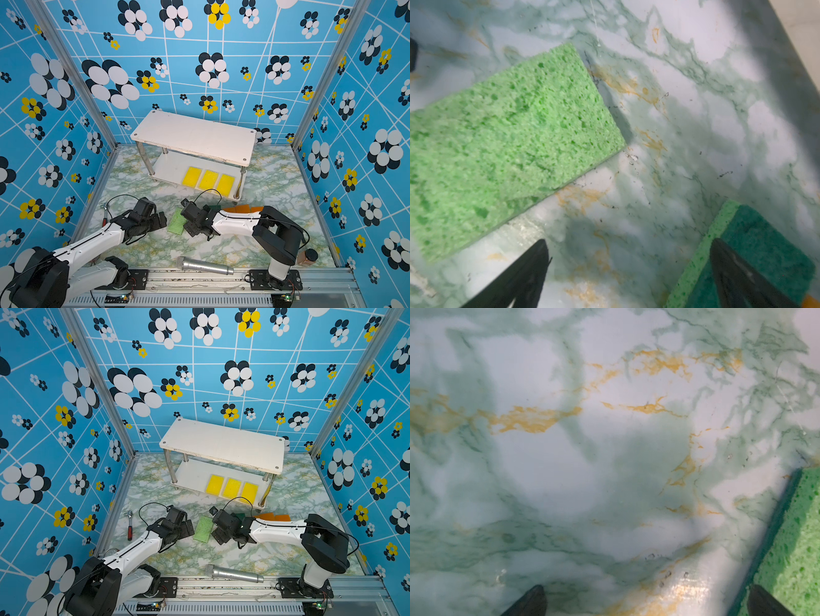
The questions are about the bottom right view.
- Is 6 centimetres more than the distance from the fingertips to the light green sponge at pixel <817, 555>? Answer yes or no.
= No.
